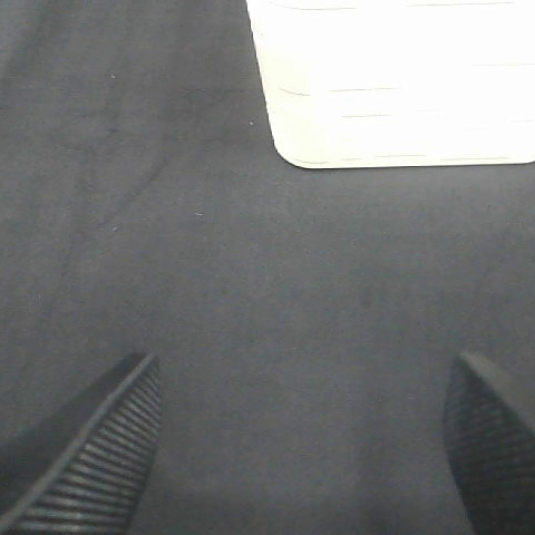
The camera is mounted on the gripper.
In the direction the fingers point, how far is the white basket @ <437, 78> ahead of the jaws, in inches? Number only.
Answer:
10.1
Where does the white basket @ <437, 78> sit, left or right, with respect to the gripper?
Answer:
right
